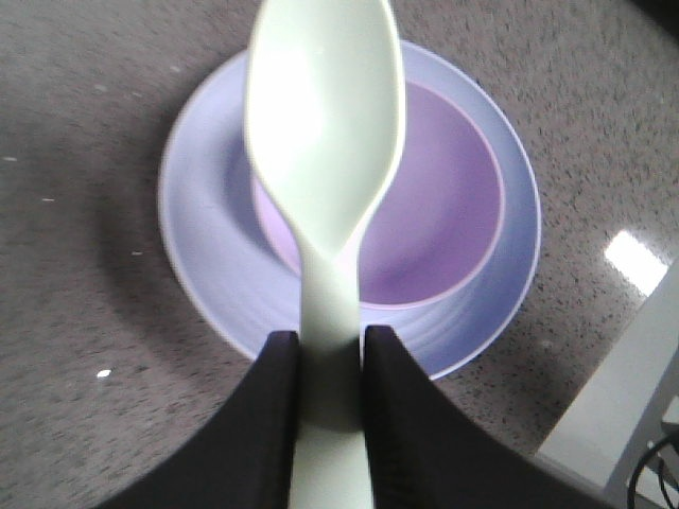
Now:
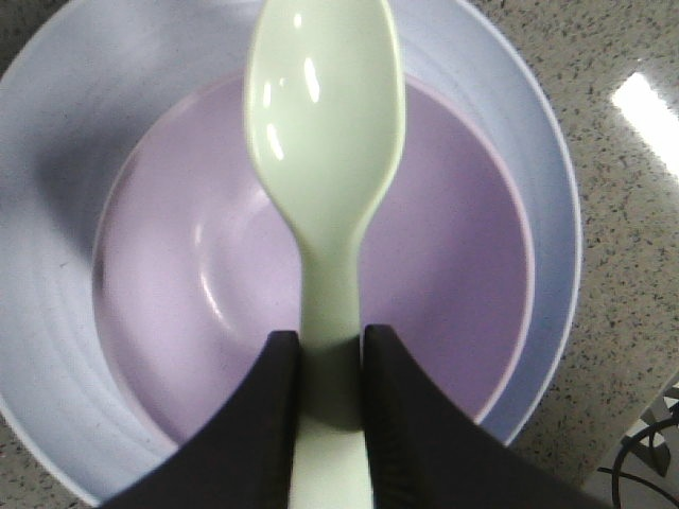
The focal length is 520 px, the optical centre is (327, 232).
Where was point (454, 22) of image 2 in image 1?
[445, 81]
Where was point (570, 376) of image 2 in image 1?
[548, 315]
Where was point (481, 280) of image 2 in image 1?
[472, 208]
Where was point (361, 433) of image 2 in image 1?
moved
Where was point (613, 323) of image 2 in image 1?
[576, 280]
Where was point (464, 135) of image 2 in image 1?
[454, 120]
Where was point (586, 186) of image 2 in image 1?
[542, 187]
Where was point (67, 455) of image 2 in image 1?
[214, 309]
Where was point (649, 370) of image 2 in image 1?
[610, 316]
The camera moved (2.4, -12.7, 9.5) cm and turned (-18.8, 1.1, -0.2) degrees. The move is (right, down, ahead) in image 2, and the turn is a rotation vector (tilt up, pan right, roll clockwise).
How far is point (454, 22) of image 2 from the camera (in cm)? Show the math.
In image 1: (445, 81)
Lens distortion: small
With the camera's turn undone = (445, 81) rotated by (18.8, -1.1, 0.2) degrees = (455, -130)
Disparity in y = -130 - 22 = -152 px
Pixels from centre = -130 - 232 = -362 px
Depth = (focal length * move down - pixels from centre * move ahead) / disparity = (520 * (-12.7) - (-362) * 9.5) / (-152) = (-6604 - (-3439)) / (-152) = -3165 / (-152) = 20.8 cm
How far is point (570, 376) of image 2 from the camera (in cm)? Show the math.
In image 1: (548, 315)
Lens distortion: small
With the camera's turn undone = (548, 315) rotated by (18.8, -1.1, 0.2) degrees = (537, 144)
Disparity in y = 144 - 376 = -232 px
Pixels from centre = 144 - 232 = -88 px
Depth = (focal length * move down - pixels from centre * move ahead) / disparity = (520 * (-12.7) - (-88) * 9.5) / (-232) = (-6604 - (-836)) / (-232) = -5768 / (-232) = 24.9 cm
